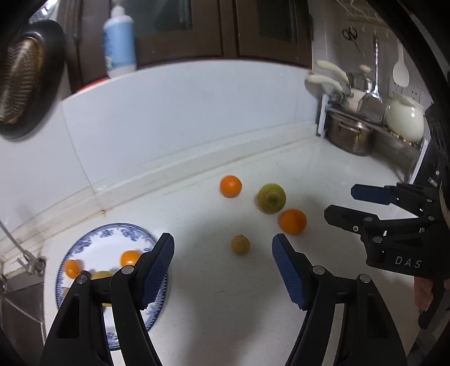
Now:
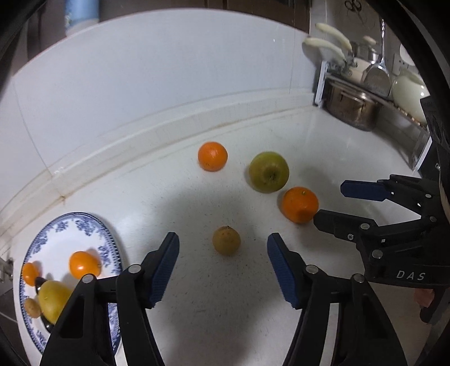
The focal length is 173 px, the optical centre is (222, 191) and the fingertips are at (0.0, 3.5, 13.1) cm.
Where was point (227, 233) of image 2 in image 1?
[241, 239]
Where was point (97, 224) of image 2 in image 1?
[142, 232]
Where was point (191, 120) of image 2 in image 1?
[213, 156]
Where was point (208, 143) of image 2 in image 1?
[227, 176]
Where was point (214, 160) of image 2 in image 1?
[232, 189]
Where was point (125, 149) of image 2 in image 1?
[160, 177]
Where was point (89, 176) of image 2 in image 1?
[128, 195]
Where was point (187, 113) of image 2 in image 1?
[210, 149]
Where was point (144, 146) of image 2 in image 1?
[175, 175]
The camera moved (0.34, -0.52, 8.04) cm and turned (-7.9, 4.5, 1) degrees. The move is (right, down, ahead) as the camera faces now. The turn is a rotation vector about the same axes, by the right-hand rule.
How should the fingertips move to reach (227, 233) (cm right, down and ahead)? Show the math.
Same point in image 1: (241, 239)
Lens distortion: small
Corrected for the turn = (241, 239) rotated by (7.9, -4.5, -1) degrees = (228, 214)
Shift in y = 214 - 233 = -19 px
Pixels from centre = 214 - 191 = 23 px
Depth = (focal length * move down - pixels from centre * move ahead) / shift = (173 * (-0.52) - 23 * 8.04) / (-19) = (-89.96 - 184.92) / (-19) = -274.88 / (-19) = 14.5 cm
Right of the camera = (x - centre x) * depth / focal length = (227 - 222) * 14.5 / 173 = 0.4 cm
Down from the camera = (y - centre y) * depth / focal length = (233 - 191) * 14.5 / 173 = 3.5 cm
From the fingertips = (right, down, depth) - fingertips = (0.4, 3.5, 14.5) - (0.0, 3.5, 13.1) = (0.4, 0.0, 1.4) cm
If I closed now, would that point be between the fingertips? maybe
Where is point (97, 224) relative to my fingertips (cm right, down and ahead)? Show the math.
Same point in image 1: (142, 232)
Lens distortion: too large to triangulate
Depth: about 16.5 cm
Right of the camera: about -15.1 cm
Down from the camera: about 4.0 cm
From the fingertips = (right, down, depth) - fingertips = (-15.1, 4.0, 16.5) - (0.0, 3.5, 13.1) = (-15.1, 0.5, 3.4) cm
If I closed now, would that point be between the fingertips? no
